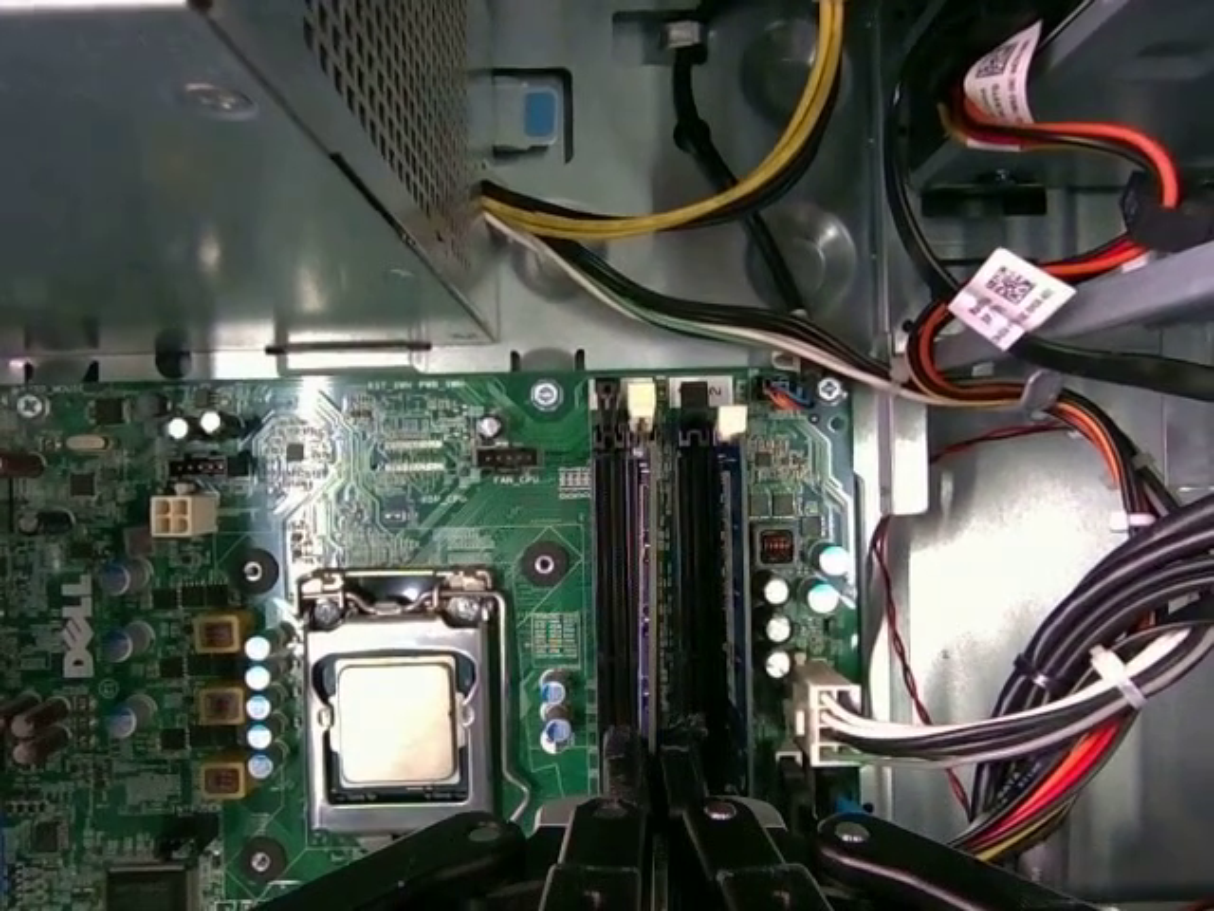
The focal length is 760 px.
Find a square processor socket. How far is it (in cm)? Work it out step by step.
Location: (399, 729)
Edges: (395, 657), (395, 786)
Span in the image = 786 - 657 = 129 px
Real span ~ 3.3 cm
Distance from the camera = focal length * real span / span in the image = 760 * 3.3 / 129 = 19.4 cm
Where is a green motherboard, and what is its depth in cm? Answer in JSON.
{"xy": [562, 551], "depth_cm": 19.5}
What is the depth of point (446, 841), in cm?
9.6
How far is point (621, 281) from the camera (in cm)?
18.7
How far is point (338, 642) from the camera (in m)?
0.19
